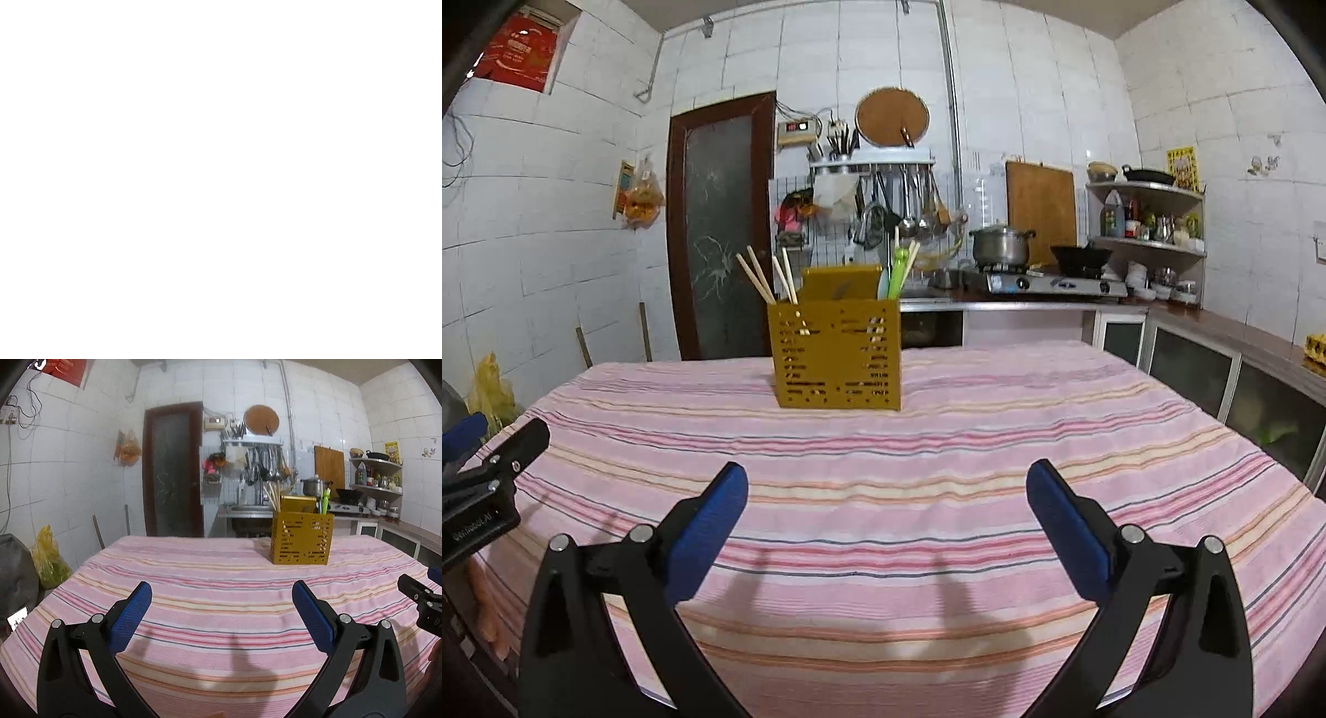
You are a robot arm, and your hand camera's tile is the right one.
Q1. Measure the spot at (807, 643) to the gas stove at (1055, 285), straight line. Use a full sentence.
A1. From the spot at (807, 643) to the gas stove at (1055, 285) it is 1.4 metres.

Q2. What's the depth to the gas stove at (1055, 285)? Use a full sentence.
A2. The camera sees the gas stove at (1055, 285) at a depth of 1.2 metres.

Q3. Can you tell me which is farther away, the spot at (899, 138) or the spot at (952, 643)? Use a full sentence.
A3. Comparing how far the spot at (899, 138) and the spot at (952, 643) are from the camera, the farther is the spot at (899, 138).

Q4. Is distance camera to the spot at (817, 74) smaller than 3 metres?
A4. Yes

